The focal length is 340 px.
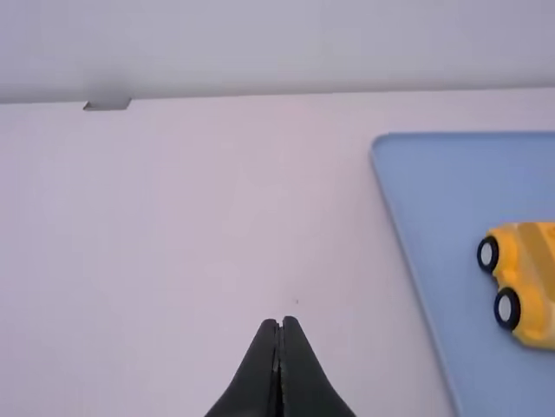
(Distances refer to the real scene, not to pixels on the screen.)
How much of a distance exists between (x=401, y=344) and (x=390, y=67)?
42.4 centimetres

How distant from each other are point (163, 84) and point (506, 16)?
0.502m

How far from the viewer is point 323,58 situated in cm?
50.4

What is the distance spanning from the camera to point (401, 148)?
0.402 m

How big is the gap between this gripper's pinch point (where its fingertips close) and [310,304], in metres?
0.173

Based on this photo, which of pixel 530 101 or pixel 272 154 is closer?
pixel 272 154

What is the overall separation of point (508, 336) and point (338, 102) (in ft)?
1.208

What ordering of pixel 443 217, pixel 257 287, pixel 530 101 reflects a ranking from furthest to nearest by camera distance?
pixel 530 101 > pixel 443 217 > pixel 257 287

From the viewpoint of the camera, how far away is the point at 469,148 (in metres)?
0.397

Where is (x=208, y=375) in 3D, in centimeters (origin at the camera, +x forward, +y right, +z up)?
(22.6, -4.7, -10.9)

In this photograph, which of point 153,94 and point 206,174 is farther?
point 153,94

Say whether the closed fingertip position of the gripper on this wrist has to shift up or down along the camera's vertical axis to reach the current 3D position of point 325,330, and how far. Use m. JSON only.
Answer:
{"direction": "down", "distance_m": 0.051}

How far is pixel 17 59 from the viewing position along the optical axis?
1.618 ft

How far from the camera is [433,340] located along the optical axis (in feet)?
0.775

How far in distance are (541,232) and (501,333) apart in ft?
0.245

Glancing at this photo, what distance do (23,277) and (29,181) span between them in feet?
0.470

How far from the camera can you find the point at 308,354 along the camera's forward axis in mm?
71

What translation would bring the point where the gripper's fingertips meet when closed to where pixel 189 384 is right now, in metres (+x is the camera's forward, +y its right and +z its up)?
(0.127, -0.059, -0.078)

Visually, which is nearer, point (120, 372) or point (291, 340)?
point (291, 340)

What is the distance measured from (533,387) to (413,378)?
0.230 feet

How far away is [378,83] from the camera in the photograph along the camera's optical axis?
53.2 centimetres

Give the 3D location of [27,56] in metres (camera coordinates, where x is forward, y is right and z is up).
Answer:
(0.491, -0.366, 0.227)

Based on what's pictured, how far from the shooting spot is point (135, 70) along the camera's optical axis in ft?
1.668

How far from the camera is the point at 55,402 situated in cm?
21.6

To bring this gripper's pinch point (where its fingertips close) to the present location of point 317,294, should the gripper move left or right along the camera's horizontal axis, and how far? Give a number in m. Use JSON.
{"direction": "right", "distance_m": 0.030}

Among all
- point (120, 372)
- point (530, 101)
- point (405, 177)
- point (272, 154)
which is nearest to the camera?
point (120, 372)

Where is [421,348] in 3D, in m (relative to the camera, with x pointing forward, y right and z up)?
(0.236, 0.100, -0.095)
